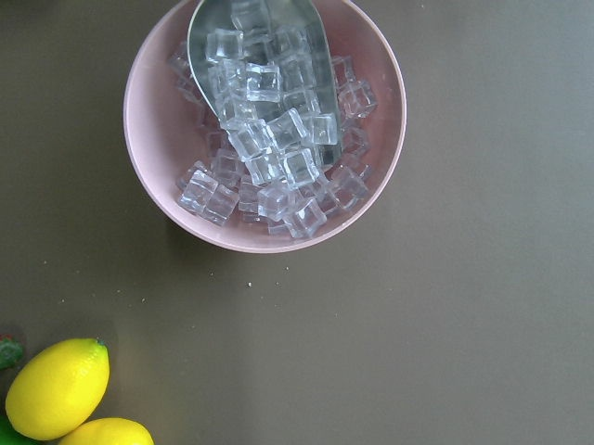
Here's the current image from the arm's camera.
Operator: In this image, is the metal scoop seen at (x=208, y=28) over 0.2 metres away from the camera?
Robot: yes
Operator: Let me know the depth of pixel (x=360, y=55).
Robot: approx. 33.1 centimetres
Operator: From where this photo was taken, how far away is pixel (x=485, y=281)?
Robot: approx. 39.2 centimetres
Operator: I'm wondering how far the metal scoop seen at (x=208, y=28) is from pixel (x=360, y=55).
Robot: approx. 11.5 centimetres
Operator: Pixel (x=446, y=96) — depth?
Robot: approx. 39.8 centimetres
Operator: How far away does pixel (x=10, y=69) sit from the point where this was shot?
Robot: approx. 40.0 centimetres
